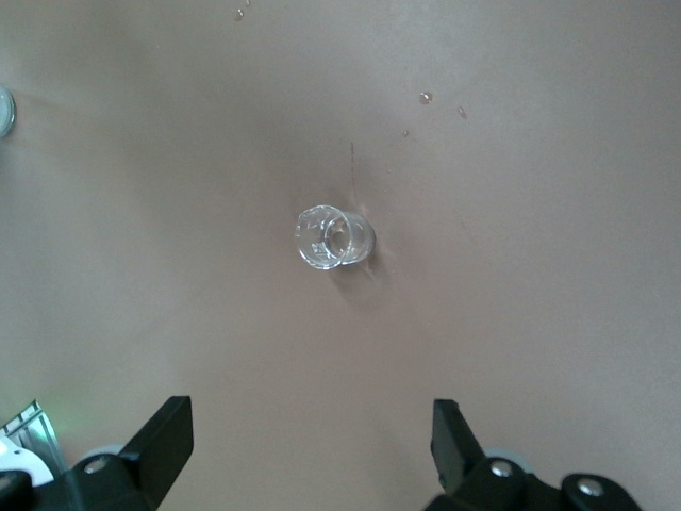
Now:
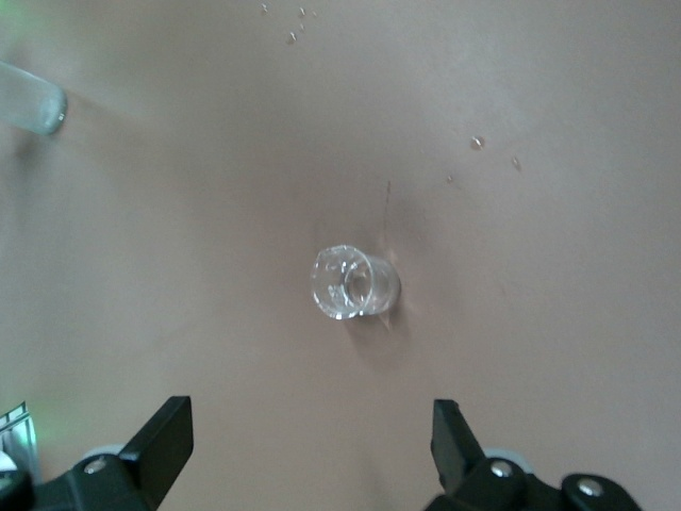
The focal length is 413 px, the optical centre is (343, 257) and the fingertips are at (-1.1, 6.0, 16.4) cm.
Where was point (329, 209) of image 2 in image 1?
[301, 174]
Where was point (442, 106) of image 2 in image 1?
[390, 67]
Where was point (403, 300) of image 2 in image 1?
[379, 247]
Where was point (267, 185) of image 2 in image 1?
[237, 160]
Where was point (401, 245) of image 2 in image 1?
[370, 198]
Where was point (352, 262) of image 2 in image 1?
[330, 219]
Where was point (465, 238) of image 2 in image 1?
[426, 185]
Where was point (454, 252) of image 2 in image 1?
[418, 199]
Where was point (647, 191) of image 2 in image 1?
[574, 123]
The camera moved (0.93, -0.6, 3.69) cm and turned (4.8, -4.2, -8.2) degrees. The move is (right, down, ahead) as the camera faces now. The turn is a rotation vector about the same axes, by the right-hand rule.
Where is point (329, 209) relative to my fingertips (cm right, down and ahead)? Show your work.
In image 1: (301, 174)
Lens distortion: small, but the shift is too small to rely on once the turn is undone
Depth by eye ≈ 35.6 cm
Right of the camera = (x − centre x) × depth ÷ focal length = (329 − 343) × 35.6 ÷ 413 = -1.2 cm
Down from the camera = (y − centre y) × depth ÷ focal length = (209 − 257) × 35.6 ÷ 413 = -4.1 cm
From the fingertips = (right, down, depth) − fingertips = (-1.2, -4.1, 35.6) − (-1.1, 6.0, 16.4) = (-0.1, -10.1, 19.2) cm
Between the fingers? no
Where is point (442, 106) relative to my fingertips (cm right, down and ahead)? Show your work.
In image 1: (390, 67)
Lens distortion: small, but the shift is too small to rely on once the turn is undone
Depth by eye ≈ 32.1 cm
Right of the camera = (x − centre x) × depth ÷ focal length = (442 − 343) × 32.1 ÷ 413 = 7.7 cm
Down from the camera = (y − centre y) × depth ÷ focal length = (106 − 257) × 32.1 ÷ 413 = -11.7 cm
From the fingertips = (right, down, depth) − fingertips = (7.7, -11.7, 32.1) − (-1.1, 6.0, 16.4) = (8.8, -17.7, 15.7) cm
Between the fingers? no
